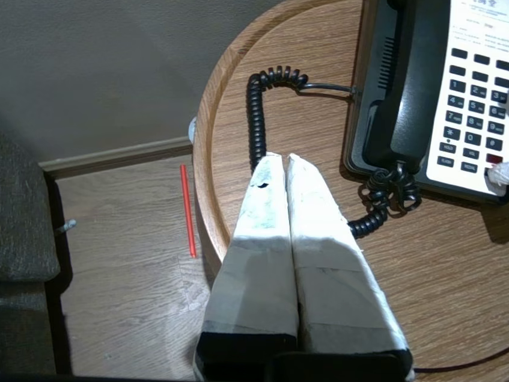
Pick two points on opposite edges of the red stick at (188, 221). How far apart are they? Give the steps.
Physical size ≈ 24.3 cm
Endpoints: (182, 164), (193, 257)
Size in pixels = √((193 - 182)² + (257 - 164)²) = 94 px
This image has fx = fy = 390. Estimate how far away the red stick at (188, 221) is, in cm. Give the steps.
Distance from the camera = focal length × physical size / size in pixels = 390 × 24.3 / 94 = 100.8 cm
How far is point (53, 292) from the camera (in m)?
0.860
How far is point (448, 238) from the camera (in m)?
0.351
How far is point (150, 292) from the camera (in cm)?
87.7
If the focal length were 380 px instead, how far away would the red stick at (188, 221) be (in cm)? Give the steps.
Distance from the camera = focal length × physical size / size in pixels = 380 × 24.3 / 94 = 98.2 cm
